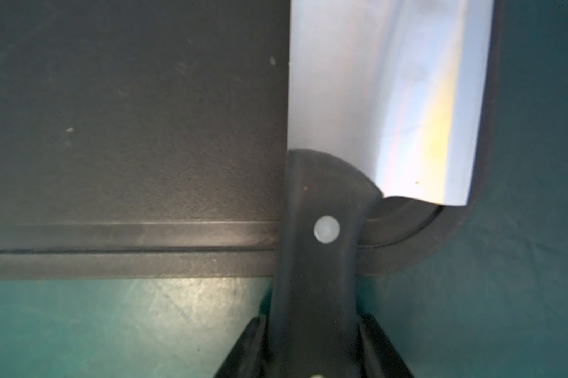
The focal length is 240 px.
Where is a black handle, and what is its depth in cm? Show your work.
Pixel: (313, 338)
Opposite edges: (274, 284), (355, 293)
Apparent size = √((355 - 274)² + (293 - 284)²) = 81 px
Real size ≈ 2.6 cm
Distance from the camera = focal length × real size / apparent size = 240 × 2.6 / 81 = 7.7 cm
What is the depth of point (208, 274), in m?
0.093
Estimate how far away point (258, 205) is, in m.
0.091
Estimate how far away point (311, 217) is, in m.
0.075
